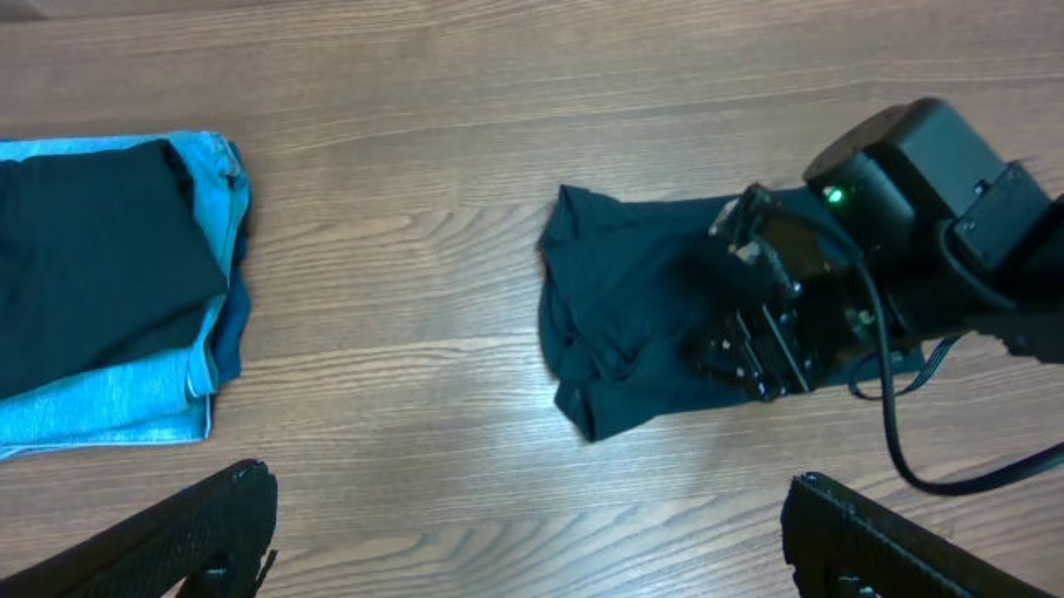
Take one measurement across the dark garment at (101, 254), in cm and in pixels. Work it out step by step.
True size ≈ 15.1 cm
Opposite edges: (89, 155), (116, 363)
Size in the image = √((116 − 89)² + (363 − 155)²) = 210 px
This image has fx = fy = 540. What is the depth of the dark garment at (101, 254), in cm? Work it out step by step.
Distance = focal length × true size ÷ size in the image = 540 × 15.1 ÷ 210 = 38.8 cm
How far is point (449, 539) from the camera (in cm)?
45.1
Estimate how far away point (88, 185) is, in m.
0.38
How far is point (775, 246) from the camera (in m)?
0.35
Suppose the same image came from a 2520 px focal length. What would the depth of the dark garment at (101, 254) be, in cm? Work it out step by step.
Distance = focal length × true size ÷ size in the image = 2520 × 15.1 ÷ 210 = 181.2 cm
